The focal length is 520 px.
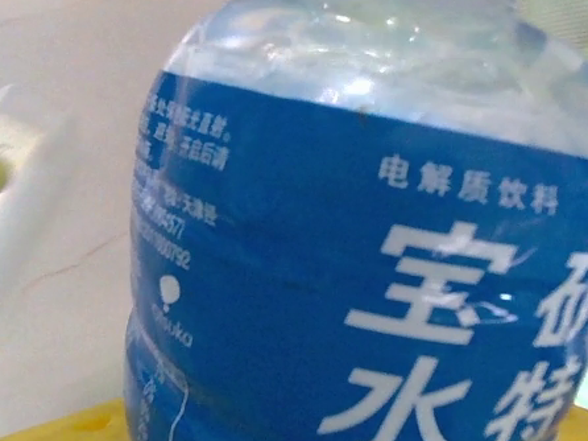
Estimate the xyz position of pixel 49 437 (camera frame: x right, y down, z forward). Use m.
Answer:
(-0.036, 0.032, 0.076)

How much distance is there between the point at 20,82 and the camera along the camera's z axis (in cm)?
42.2

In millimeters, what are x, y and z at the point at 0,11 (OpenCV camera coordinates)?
(-247, -176, 441)

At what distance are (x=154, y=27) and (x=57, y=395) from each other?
1.066 feet

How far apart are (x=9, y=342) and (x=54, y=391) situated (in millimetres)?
45

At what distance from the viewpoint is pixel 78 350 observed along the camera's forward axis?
363 millimetres

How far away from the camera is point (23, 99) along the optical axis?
1.186 ft

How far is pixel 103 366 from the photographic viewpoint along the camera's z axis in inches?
14.35

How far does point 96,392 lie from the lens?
0.357m

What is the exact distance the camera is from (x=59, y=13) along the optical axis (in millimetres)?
456

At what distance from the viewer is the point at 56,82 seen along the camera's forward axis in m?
0.432

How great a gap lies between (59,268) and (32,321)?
0.135 feet

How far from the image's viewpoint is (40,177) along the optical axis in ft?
1.322

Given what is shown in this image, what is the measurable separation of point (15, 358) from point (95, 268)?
7.9 cm

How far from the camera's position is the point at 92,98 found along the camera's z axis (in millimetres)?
437

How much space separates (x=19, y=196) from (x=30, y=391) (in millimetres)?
130

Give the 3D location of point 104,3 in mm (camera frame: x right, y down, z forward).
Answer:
(-171, -197, 474)
